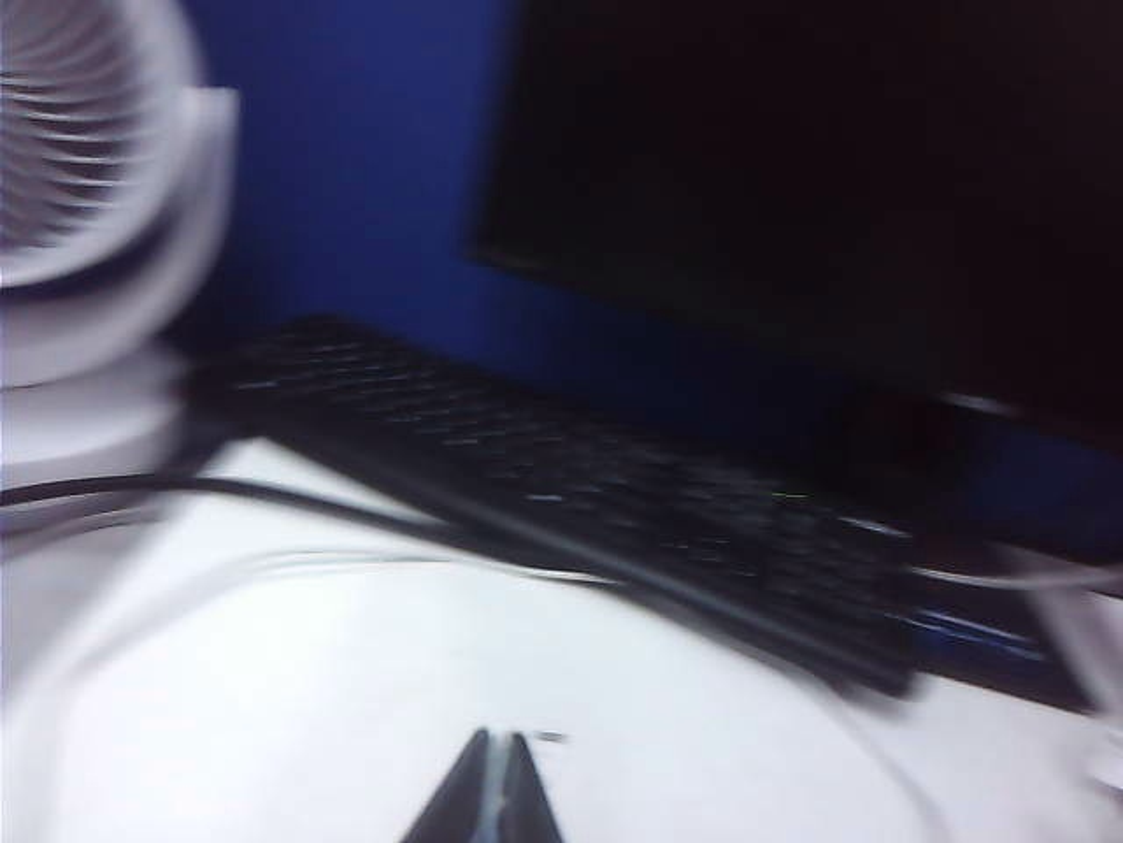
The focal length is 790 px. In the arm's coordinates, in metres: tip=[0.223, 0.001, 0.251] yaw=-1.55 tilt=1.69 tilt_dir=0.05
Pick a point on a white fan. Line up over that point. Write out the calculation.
White fan: pixel (79, 195)
Going straight down, the gripper lands: below the picture
Error right in the picture: about -0.227 m
Error up in the picture: about 0.313 m
Picture right, in the arm's axes = (cos(yaw), sin(yaw)) = (cos(-1.55), sin(-1.55)) = (0.021, -1.000)
Picture up, in the arm's axes = (-sin(yaw), cos(yaw)) = (1.000, 0.021)
Move = error right * picture right + error up * picture up = -0.227 * (0.021, -1.000) + 0.313 * (1.000, 0.021) = (0.308, 0.234) m
Target = tip + move = (0.223, 0.001) + (0.308, 0.234) = (0.531, 0.235) m
Length of the move = sqrt(0.308^2 + 0.234^2) = 0.387 m
Lined up to begin with (within 0.02 m)? 0.387 >= 0.02, so no
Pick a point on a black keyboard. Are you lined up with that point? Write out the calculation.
Black keyboard: pixel (579, 483)
Going straight down, the gripper lands: below the picture
Error right in the picture: about 0.044 m
Error up in the picture: about 0.345 m
Picture right, in the arm's axes = (cos(yaw), sin(yaw)) = (cos(-1.55), sin(-1.55)) = (0.021, -1.000)
Picture up, in the arm's axes = (-sin(yaw), cos(yaw)) = (1.000, 0.021)
Move = error right * picture right + error up * picture up = 0.044 * (0.021, -1.000) + 0.345 * (1.000, 0.021) = (0.346, -0.037) m
Target = tip + move = (0.223, 0.001) + (0.346, -0.037) = (0.569, -0.036) m
Length of the move = sqrt(0.346^2 + (-0.037)^2) = 0.348 m
Lined up (within 0.02 m)? 0.348 >= 0.02, so no
